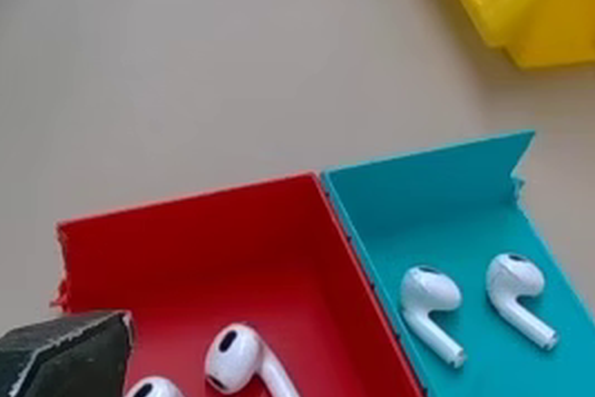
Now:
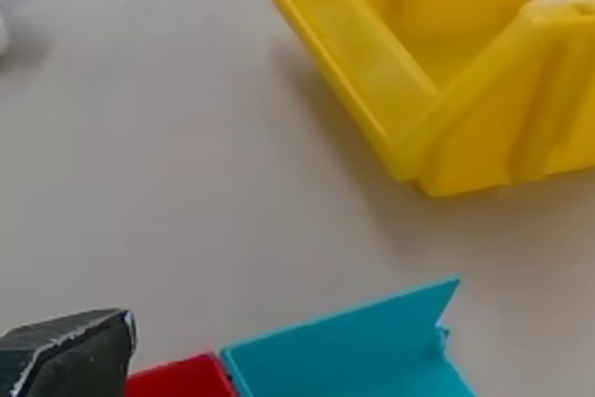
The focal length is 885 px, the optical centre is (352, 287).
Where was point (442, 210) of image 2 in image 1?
[530, 80]
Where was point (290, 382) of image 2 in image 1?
[378, 210]
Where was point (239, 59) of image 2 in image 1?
out of view
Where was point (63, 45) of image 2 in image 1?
out of view
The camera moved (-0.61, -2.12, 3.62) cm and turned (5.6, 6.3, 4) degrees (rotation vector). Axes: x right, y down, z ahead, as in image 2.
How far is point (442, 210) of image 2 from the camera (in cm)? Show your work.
In image 1: (530, 80)
Lens distortion: small
Without the rotation = (530, 80) rotated by (-5.6, -6.3, -4) degrees = (417, 164)
Shift in y = 164 − 210 = -46 px
Pixels from centre = 164 − 287 = -123 px
Depth = (focal length × move down − pixels from centre × move ahead) / shift = (885 × (-2.12) − (-123) × 3.62) / (-46) = (-1876.2 − (-445.26)) / (-46) = -1430.94 / (-46) = 31.1 cm
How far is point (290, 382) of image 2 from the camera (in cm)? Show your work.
In image 1: (378, 210)
Lens distortion: small
Without the rotation = (378, 210) rotated by (-5.6, -6.3, -4) degrees = (278, 298)
Shift in y = 298 − 382 = -84 px
Pixels from centre = 298 − 287 = 11 px
Depth = (focal length × move down − pixels from centre × move ahead) / shift = (885 × (-2.12) − 11 × 3.62) / (-84) = (-1876.2 − 39.82) / (-84) = -1916.02 / (-84) = 22.8 cm
